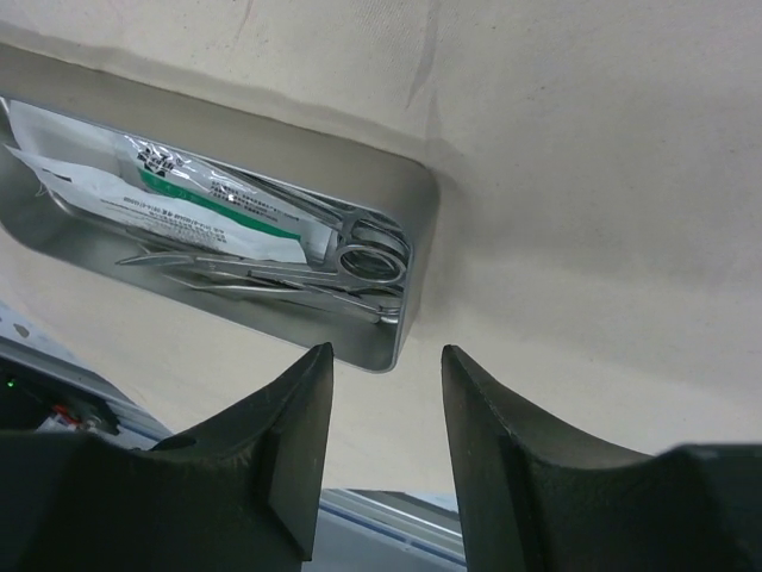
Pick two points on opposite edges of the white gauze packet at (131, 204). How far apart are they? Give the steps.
Actual span: about 12.1 cm
Endpoints: (30, 167), (289, 262)
Apparent span = sqrt((289 - 30)^2 + (262 - 167)^2) = 276 px
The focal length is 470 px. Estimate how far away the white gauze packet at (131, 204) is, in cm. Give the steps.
Depth = focal length * actual span / apparent span = 470 * 12.1 / 276 = 20.6 cm
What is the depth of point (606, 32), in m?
0.111
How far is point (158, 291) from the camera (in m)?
0.220
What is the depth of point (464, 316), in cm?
19.7
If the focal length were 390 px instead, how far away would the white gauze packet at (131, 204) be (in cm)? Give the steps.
Depth = focal length * actual span / apparent span = 390 * 12.1 / 276 = 17.1 cm
